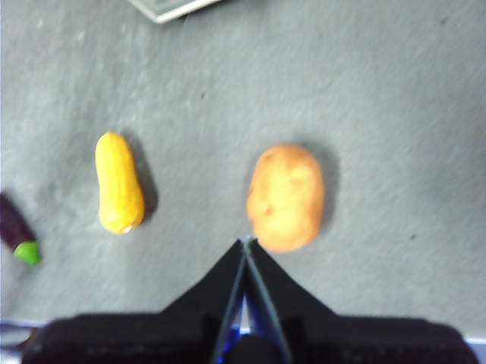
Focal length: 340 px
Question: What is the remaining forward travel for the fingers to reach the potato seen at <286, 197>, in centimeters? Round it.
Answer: 13

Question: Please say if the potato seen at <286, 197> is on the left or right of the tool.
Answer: right

